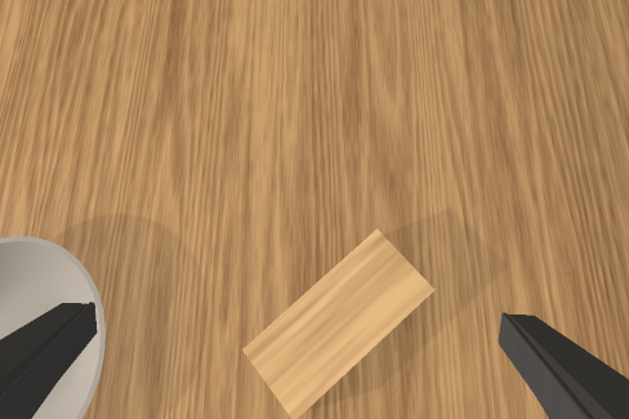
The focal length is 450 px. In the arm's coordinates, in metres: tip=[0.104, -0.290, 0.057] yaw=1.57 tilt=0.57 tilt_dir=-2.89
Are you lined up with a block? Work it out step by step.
Block: at (337, 322)
Spot straight below the gripper: (334, 323)
Error right in the image ≈ 0.001 m
Error up in the image ≈ 0.001 m
Image right, in the arm's axes = (cos(yaw), sin(yaw)) = (cos(1.57), sin(1.57)) = (0.001, 1.000)
Image up, in the arm's axes = (-sin(yaw), cos(yaw)) = (-1.000, 0.001)
Move = error right · image right + error up · image up = 0.001 · (0.001, 1.000) + 0.001 · (-1.000, 0.001) = (-0.001, 0.001) m
Goal = tip + move = (0.104, -0.290) + (-0.001, 0.001) = (0.103, -0.289) m
Length of the move = √((-0.001)² + 0.001²) = 0.001 m
Lined up (within 0.02 m)? 0.001 < 0.02, so yes
